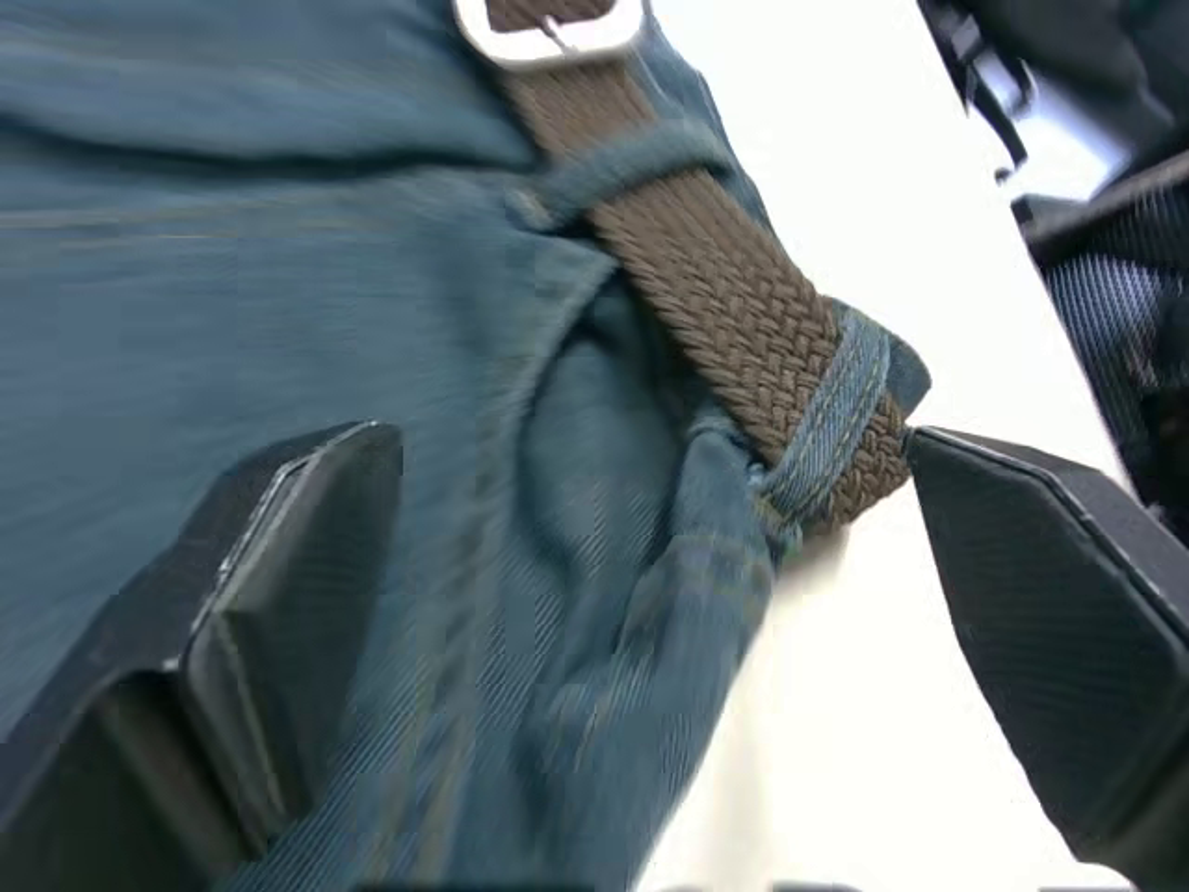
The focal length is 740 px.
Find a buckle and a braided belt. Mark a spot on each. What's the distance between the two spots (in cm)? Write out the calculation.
Buckle: pixel (554, 45), depth: about 17.1 cm
Braided belt: pixel (716, 277), depth: about 15.2 cm
Difference across the image: about 6.8 cm
Depth difference = 17.1 - 15.2 = 1.9 cm
Distance = sqrt(difference across the image^2 + depth difference^2) = sqrt(6.8^2 + 1.9^2) = 7.1 cm
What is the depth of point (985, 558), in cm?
8.2
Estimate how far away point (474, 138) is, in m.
0.163
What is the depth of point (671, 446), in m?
0.147
